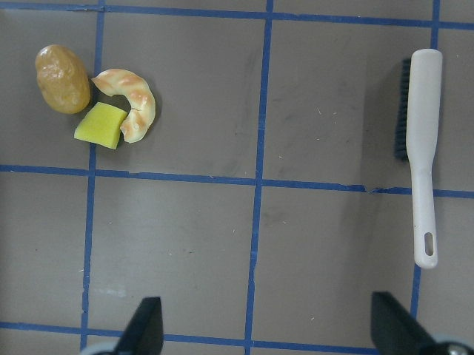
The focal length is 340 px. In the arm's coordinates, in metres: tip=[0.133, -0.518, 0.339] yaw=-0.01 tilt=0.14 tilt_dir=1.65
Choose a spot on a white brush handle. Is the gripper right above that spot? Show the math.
White brush handle: pixel (426, 61)
Spot straight below the gripper: (252, 225)
Gap right in the picture ≈ 0.226 m
Gap up in the picture ≈ 0.212 m
Picture right, in the arm's axes = (cos(yaw), sin(yaw)) = (cos(-0.01), sin(-0.01)) = (1.000, -0.010)
Picture up, in the arm's axes = (-sin(yaw), cos(yaw)) = (0.010, 1.000)
Move = gap right × picture right + gap up × picture up = 0.226 × (1.000, -0.010) + 0.212 × (0.010, 1.000) = (0.228, 0.210) m
Goal = tip + move = (0.133, -0.518) + (0.228, 0.210) = (0.361, -0.308) m
Distance to move = √(0.228² + 0.210²) = 0.310 m
Lined up (within 0.02 m)? 0.310 ≥ 0.02, so no
